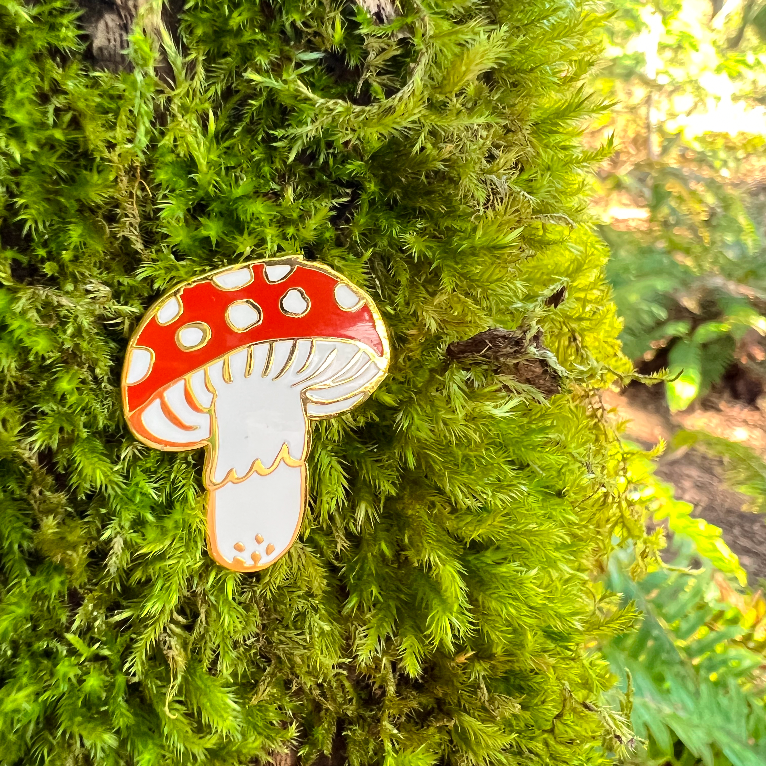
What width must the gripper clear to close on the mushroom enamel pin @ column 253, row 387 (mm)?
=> 23 mm
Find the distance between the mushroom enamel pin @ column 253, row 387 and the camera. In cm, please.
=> 6.5 cm
